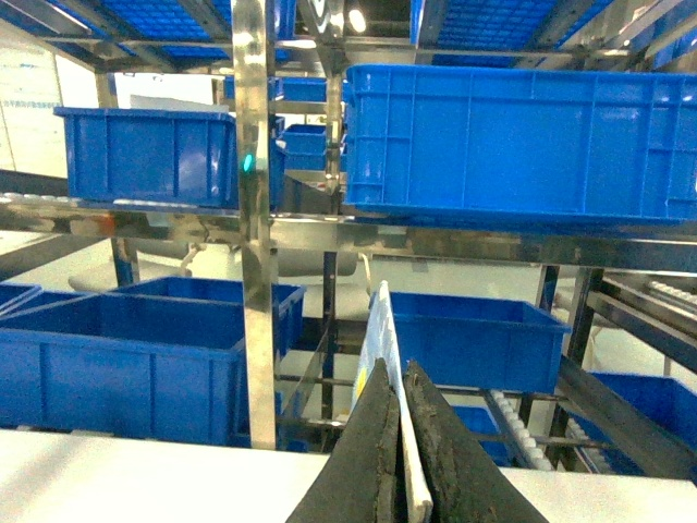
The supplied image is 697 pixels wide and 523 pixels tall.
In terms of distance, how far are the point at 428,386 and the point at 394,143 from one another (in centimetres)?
45.4

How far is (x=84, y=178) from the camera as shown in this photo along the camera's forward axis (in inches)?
33.48

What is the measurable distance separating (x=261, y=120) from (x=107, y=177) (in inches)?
20.56

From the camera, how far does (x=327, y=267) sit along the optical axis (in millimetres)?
1276

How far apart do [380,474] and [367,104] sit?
0.49m

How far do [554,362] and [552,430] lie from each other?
0.42 m

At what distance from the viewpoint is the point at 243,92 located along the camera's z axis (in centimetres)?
48.4

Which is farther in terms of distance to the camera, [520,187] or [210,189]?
[210,189]

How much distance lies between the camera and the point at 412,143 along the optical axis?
0.51m

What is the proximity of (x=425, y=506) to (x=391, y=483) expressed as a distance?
0.01 m

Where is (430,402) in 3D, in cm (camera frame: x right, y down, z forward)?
(1.3, 2.5, 8.2)

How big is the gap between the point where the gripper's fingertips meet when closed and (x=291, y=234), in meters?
0.44

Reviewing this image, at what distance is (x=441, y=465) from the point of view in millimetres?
68

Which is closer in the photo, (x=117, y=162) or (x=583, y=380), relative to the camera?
(x=117, y=162)

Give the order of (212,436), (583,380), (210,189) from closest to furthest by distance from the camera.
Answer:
(212,436), (210,189), (583,380)

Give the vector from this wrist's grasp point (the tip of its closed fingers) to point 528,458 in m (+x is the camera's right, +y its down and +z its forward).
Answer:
(0.289, 0.313, 0.671)

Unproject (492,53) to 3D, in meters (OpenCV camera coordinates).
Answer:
(0.277, -0.449, 0.914)

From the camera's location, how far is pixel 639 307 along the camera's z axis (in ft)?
3.37

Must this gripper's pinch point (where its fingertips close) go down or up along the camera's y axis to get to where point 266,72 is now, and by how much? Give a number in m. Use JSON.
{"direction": "up", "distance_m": 0.236}

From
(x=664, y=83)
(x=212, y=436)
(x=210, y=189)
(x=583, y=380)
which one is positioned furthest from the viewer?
(x=583, y=380)

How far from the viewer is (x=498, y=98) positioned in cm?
49.3

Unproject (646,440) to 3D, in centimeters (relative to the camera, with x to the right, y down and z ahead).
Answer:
(52.0, 31.4, 79.5)

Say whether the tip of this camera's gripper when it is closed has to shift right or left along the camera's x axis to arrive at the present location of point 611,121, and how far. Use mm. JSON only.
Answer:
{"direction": "right", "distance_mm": 274}

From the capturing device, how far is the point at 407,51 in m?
0.92

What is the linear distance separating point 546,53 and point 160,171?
0.81 metres

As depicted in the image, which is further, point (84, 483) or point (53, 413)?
point (53, 413)

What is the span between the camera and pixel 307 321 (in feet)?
4.41
